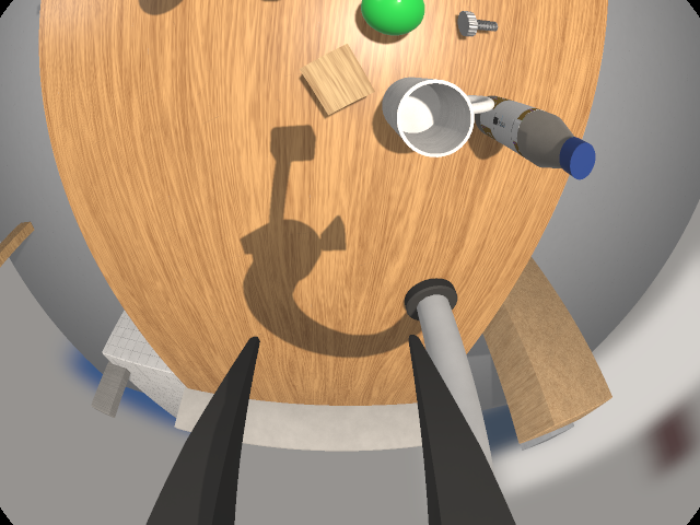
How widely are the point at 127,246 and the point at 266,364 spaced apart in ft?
1.320

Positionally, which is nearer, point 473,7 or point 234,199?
point 473,7

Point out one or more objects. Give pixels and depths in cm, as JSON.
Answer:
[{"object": "mug", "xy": [432, 114], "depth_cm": 24.5}, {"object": "ball", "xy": [393, 15], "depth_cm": 14.6}, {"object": "bolt", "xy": [471, 24], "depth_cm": 16.0}, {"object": "block", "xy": [337, 79], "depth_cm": 19.4}, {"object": "bottle", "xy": [537, 137], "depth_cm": 15.6}]

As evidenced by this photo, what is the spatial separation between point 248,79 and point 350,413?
0.861 metres

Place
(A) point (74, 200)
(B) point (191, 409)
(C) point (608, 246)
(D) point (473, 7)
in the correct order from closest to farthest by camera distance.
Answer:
(D) point (473, 7), (A) point (74, 200), (B) point (191, 409), (C) point (608, 246)

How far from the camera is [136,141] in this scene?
23.9 cm

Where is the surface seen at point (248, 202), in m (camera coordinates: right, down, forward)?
(-0.127, -0.075, 0.313)

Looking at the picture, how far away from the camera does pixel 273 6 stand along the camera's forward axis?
0.545 feet

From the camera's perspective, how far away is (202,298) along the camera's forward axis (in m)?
0.425

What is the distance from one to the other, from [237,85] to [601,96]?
1.884 meters

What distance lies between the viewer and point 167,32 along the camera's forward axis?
0.162m

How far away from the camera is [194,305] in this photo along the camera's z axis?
1.441 feet

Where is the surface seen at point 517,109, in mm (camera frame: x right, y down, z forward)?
(150, -136, 177)

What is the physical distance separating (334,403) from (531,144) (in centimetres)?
81.5

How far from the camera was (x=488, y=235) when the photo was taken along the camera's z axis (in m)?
0.355

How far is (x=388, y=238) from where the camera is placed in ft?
1.169

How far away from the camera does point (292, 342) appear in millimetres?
515

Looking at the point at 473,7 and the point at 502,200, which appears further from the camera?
the point at 502,200
